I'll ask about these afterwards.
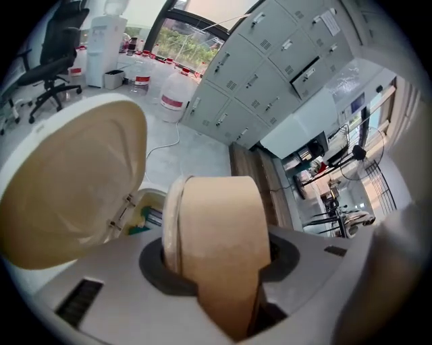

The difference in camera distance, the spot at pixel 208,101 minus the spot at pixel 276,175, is -40 centimetres.
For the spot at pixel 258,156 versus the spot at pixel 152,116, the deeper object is the spot at pixel 258,156.
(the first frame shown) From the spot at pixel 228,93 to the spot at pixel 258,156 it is 81 centimetres.
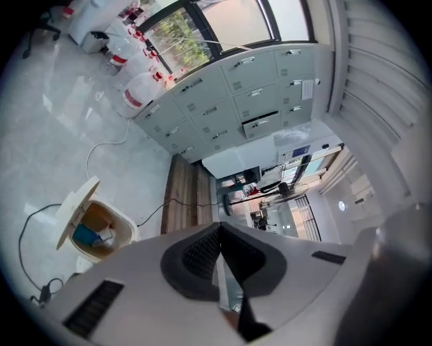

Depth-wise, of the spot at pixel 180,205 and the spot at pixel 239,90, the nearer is the spot at pixel 239,90.
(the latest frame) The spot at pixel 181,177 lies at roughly 124 centimetres from the camera.
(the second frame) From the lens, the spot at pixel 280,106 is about 87 centimetres away.
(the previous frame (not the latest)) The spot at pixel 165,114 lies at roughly 85 centimetres from the camera.
